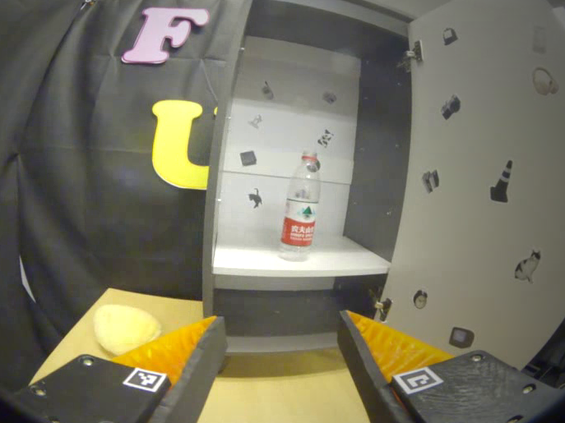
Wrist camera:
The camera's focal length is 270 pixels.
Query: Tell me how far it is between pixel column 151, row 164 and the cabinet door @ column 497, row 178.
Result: 87.5 cm.
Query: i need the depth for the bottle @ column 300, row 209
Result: 50.0 cm.
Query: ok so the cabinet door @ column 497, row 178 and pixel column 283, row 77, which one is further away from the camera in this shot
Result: Pixel column 283, row 77.
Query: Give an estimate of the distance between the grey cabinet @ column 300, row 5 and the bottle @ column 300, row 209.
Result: 49.2 cm.
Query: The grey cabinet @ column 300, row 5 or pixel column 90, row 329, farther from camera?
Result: Pixel column 90, row 329.
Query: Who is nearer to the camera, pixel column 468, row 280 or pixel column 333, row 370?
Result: Pixel column 468, row 280.
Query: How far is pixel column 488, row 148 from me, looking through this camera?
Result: 27.7 cm.
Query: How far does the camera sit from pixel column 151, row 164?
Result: 75.8 cm.
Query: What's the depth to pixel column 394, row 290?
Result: 48.5 cm.
